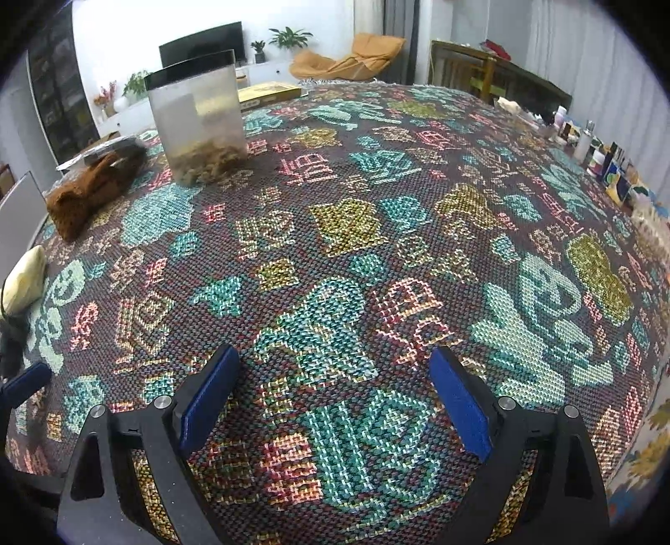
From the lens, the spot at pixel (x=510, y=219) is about 18 centimeters away.
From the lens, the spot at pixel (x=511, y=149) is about 27 centimeters away.
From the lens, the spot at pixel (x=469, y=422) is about 7 centimeters away.
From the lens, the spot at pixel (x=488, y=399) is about 7 centimeters away.
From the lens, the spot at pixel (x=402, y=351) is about 11 centimeters away.
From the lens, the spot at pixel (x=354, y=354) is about 11 centimeters away.
